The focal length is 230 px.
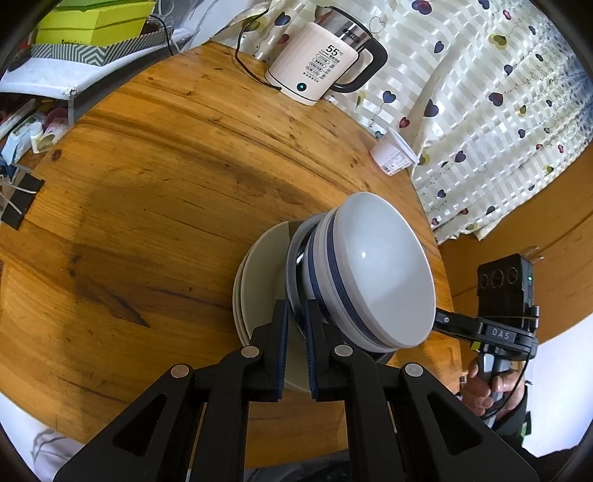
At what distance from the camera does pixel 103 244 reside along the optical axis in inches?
4.89

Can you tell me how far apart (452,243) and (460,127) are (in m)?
0.675

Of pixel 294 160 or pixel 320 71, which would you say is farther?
pixel 320 71

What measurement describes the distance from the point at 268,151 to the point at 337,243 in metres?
0.216

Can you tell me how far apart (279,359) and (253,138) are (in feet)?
0.910

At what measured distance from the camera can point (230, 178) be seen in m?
0.223

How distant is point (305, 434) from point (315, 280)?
0.477 ft

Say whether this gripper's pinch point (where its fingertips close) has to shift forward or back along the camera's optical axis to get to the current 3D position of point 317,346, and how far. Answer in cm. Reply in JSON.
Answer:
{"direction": "back", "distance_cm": 4.6}

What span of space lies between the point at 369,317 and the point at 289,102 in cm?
44.7

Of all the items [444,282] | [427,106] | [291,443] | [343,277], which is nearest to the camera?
[343,277]

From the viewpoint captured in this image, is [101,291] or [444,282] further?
[444,282]

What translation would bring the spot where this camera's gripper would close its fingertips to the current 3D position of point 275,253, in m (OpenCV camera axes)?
(-0.015, -0.031, 0.044)

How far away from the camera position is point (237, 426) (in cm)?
4.5

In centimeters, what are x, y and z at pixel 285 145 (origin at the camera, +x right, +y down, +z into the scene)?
(-1.3, -15.1, 31.2)

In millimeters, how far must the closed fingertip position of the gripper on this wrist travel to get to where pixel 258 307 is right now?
31

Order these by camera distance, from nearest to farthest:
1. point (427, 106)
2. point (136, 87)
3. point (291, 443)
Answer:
point (291, 443), point (136, 87), point (427, 106)

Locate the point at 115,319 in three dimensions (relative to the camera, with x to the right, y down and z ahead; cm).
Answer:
(-12.0, 4.8, 11.2)

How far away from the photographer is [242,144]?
0.845 feet

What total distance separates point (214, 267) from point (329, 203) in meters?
0.191

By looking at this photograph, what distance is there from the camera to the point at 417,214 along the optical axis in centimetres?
55.4

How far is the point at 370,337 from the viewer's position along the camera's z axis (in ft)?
0.372

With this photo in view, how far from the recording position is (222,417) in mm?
47

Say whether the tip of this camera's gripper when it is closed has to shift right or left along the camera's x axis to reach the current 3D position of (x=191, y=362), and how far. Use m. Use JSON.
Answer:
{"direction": "left", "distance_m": 0.071}

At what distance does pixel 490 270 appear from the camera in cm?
20.7

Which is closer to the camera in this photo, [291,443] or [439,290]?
[291,443]

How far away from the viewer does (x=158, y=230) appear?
0.157 meters

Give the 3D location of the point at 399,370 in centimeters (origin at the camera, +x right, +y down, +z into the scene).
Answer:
(3.8, 4.5, 6.9)
